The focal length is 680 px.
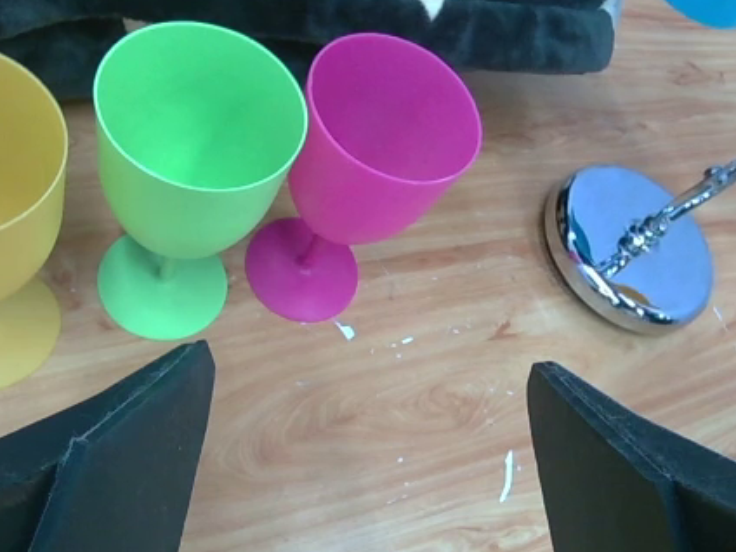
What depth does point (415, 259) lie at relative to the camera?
1.570 ft

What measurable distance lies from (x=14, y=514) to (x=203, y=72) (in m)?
0.263

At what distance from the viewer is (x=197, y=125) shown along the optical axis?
0.329 m

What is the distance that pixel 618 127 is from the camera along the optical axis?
0.627 m

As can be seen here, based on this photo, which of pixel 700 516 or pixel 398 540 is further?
pixel 398 540

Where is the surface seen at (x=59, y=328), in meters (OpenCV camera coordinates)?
(-0.169, 0.029, 0.371)

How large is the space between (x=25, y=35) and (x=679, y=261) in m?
0.480

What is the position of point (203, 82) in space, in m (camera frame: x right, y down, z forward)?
(-0.074, -0.087, 0.307)

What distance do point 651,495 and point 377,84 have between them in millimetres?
285

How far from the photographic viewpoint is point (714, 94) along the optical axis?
2.330ft

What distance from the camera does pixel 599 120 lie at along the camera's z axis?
62.1 cm

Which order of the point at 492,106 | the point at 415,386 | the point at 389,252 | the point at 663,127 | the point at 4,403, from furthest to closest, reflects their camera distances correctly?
1. the point at 663,127
2. the point at 492,106
3. the point at 389,252
4. the point at 415,386
5. the point at 4,403

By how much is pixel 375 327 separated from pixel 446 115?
0.160 metres

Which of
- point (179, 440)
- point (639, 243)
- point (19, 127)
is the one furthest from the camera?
point (639, 243)

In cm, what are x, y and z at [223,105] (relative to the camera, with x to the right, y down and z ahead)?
(-6.8, -8.0, 31.7)

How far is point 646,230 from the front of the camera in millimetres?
504

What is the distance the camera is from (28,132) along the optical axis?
26.6 cm

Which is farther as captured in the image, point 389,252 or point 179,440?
point 389,252

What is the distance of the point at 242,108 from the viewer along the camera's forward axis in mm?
315

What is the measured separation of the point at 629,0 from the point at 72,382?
2.220 feet

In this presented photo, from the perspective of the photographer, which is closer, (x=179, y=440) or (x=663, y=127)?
(x=179, y=440)

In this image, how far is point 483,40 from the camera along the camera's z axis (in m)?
0.404

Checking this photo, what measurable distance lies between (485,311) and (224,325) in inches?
7.23
